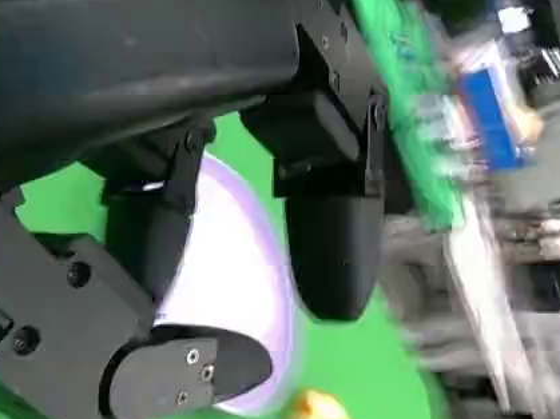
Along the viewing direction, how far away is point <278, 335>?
44.3 centimeters

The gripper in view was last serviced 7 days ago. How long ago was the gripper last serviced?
7 days ago

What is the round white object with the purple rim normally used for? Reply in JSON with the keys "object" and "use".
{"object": "plate", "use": "holding or serving food"}

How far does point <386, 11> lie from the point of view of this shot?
101.8 centimeters

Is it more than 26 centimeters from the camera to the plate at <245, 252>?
yes

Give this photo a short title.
Robot gripper over a plate

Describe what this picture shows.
A black and grey robot gripper is held above a white, purple-rimmed round object on a bright green surface, with a blurry, cluttered background to the right.

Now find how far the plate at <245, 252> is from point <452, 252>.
87.4 centimeters

